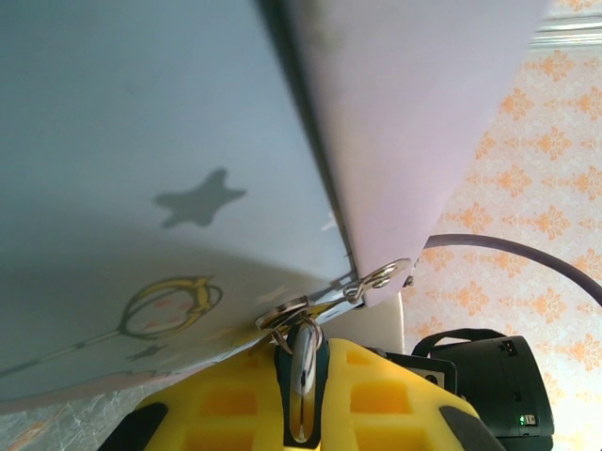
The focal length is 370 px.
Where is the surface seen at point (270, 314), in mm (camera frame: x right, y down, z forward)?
(-6, 20, 83)

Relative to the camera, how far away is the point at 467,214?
2.208 feet

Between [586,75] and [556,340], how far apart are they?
46.8 centimetres

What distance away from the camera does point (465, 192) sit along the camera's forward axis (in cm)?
67.8

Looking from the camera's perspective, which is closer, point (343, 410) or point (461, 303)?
point (343, 410)

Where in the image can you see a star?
(200,197)

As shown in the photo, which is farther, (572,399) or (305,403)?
(572,399)

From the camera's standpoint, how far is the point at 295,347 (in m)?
0.071

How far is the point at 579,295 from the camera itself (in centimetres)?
62.0

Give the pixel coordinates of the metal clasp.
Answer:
(376, 275)

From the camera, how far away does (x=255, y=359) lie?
0.081 metres

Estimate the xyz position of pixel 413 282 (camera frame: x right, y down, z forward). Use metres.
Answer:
(0.214, 0.103, 0.677)

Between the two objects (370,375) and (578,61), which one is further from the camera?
(578,61)

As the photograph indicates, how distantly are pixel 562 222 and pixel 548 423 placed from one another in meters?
0.557

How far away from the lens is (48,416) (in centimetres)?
14.4

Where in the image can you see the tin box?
(141, 188)

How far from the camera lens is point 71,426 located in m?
0.155

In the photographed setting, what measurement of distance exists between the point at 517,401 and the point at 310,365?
0.196 meters

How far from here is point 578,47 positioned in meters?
0.655

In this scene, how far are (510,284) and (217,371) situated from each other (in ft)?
2.284
